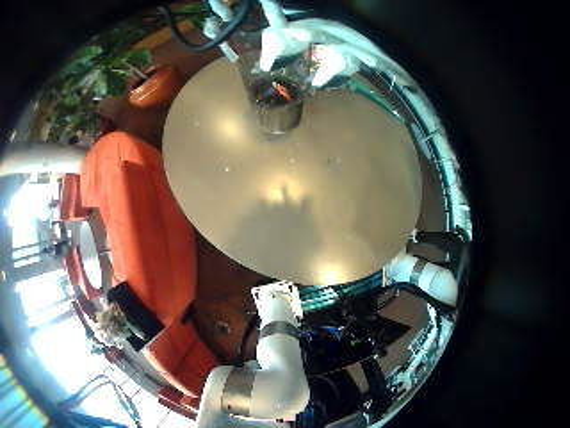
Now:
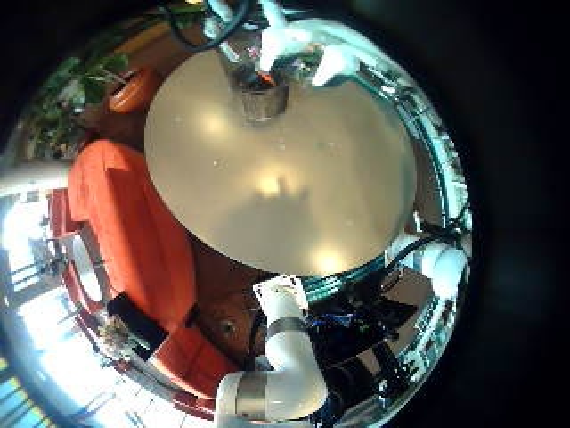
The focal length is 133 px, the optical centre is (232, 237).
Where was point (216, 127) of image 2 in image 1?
[231, 135]
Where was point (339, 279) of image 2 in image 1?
[335, 291]
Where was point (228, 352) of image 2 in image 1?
[220, 352]
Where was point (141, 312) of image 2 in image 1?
[140, 303]
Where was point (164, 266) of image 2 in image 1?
[168, 261]
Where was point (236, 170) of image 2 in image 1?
[247, 178]
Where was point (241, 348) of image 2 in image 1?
[233, 349]
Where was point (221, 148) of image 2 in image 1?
[235, 156]
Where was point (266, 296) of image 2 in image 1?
[263, 300]
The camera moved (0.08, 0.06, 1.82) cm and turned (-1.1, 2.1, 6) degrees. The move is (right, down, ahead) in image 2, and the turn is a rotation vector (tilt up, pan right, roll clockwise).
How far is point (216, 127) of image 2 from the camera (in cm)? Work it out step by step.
Match in image 1: (231, 135)
Lens distortion: too large to triangulate
Depth: about 25.7 cm
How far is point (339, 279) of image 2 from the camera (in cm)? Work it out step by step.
Match in image 1: (335, 291)
Lens distortion: too large to triangulate
Depth: about 32.4 cm
